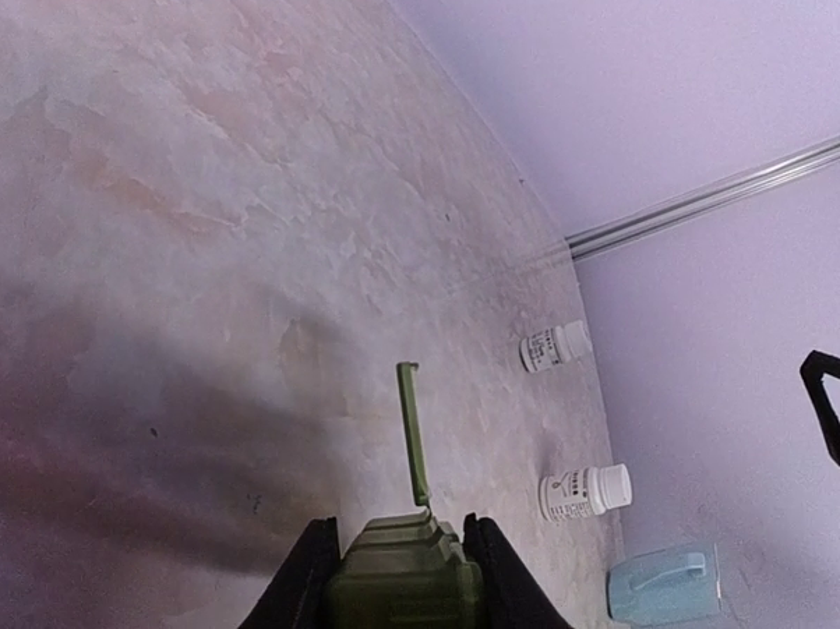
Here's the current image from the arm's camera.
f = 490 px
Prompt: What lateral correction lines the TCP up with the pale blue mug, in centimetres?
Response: 25 cm to the right.

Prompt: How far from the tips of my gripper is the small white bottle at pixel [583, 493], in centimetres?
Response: About 24 cm.

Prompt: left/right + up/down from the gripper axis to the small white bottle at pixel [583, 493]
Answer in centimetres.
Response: 12 cm to the right, 16 cm down.

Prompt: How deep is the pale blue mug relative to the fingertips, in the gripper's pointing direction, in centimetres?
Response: About 13 cm.

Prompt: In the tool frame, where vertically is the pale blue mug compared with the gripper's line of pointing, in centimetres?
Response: 30 cm down.

